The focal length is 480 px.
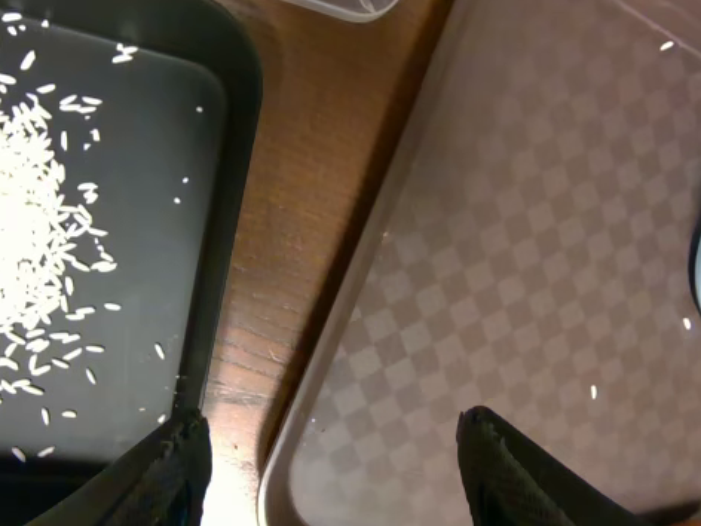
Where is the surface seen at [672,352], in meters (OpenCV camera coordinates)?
(0.164, 0.046, 0.251)

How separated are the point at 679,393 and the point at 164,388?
0.255m

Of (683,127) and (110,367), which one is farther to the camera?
(683,127)

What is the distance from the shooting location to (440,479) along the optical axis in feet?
0.742

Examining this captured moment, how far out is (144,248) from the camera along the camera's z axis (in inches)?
7.03

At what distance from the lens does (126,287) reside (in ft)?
0.586

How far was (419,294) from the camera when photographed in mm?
210

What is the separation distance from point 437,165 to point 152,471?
0.168 meters

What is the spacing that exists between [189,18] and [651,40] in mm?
203

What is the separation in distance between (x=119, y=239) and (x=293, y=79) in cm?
9.0

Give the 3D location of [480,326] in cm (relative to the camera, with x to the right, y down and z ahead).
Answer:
(5.8, 2.9, 22.0)

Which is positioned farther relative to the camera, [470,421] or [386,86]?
[386,86]

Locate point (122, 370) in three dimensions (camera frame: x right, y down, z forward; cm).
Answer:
(-8.8, 4.2, 18.2)

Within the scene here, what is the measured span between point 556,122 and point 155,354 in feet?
0.644

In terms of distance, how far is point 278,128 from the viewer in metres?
0.187

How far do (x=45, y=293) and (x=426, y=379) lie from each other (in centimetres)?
15.8

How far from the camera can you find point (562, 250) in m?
0.226

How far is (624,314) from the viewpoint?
24.0 cm

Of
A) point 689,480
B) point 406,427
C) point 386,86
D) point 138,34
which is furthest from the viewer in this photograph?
point 689,480

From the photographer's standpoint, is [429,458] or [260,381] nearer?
[260,381]

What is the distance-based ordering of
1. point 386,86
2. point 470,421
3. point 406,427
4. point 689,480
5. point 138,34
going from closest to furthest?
point 470,421 → point 138,34 → point 386,86 → point 406,427 → point 689,480

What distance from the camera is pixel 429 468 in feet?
0.735

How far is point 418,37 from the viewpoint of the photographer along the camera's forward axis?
19.7 cm
